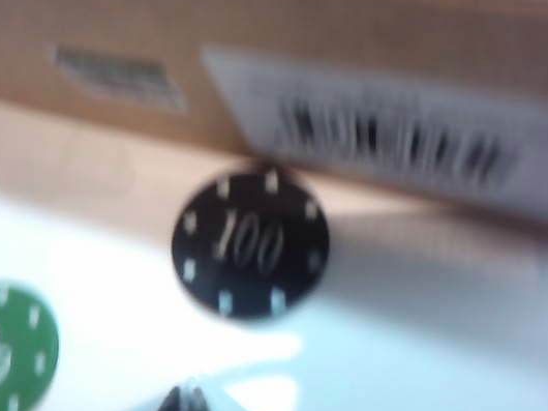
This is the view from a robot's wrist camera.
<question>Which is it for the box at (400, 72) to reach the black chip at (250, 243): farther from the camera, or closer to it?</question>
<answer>Farther.</answer>
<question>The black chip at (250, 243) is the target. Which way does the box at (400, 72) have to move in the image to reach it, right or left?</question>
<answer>Left.</answer>
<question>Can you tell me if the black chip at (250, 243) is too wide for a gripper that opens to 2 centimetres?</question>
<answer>Yes.</answer>
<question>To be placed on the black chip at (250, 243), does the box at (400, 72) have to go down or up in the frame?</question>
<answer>Down.</answer>
